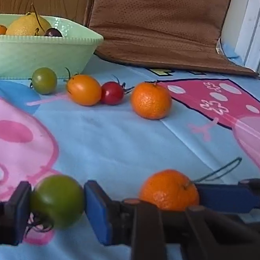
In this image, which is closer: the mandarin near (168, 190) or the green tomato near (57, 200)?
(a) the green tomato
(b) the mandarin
a
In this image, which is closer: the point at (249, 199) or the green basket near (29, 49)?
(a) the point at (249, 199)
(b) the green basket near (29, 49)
a
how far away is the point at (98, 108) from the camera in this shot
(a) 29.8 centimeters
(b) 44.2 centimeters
a
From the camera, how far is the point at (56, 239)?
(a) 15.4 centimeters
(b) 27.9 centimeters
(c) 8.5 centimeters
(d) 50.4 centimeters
a
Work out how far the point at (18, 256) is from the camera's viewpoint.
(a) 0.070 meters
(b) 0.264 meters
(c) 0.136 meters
c
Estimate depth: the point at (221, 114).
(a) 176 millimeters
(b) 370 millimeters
b
